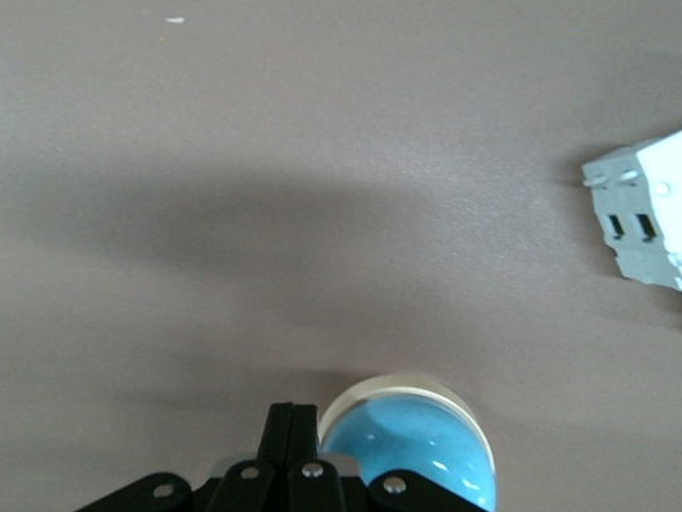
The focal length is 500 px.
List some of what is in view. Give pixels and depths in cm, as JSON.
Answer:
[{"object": "light blue bell", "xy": [419, 455], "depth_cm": 14.6}]

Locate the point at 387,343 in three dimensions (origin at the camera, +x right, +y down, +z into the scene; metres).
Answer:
(0.016, 0.031, 0.178)

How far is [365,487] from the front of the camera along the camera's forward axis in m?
0.118

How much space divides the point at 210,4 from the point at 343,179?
7.8 centimetres

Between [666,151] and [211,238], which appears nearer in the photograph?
[666,151]

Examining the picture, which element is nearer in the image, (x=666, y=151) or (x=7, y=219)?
(x=666, y=151)

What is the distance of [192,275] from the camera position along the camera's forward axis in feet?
0.587

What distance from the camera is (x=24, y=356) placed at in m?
0.183

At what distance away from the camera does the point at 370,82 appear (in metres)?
0.171

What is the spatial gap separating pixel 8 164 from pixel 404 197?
146 mm

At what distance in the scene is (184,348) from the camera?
0.181 m

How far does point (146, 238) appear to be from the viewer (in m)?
0.178

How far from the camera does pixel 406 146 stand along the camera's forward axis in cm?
17.3

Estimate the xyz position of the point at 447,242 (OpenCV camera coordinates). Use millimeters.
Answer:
(37, -5, 175)

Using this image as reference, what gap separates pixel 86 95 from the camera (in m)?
0.175

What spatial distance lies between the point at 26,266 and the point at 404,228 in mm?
141

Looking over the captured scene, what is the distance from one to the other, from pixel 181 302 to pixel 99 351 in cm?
3.7
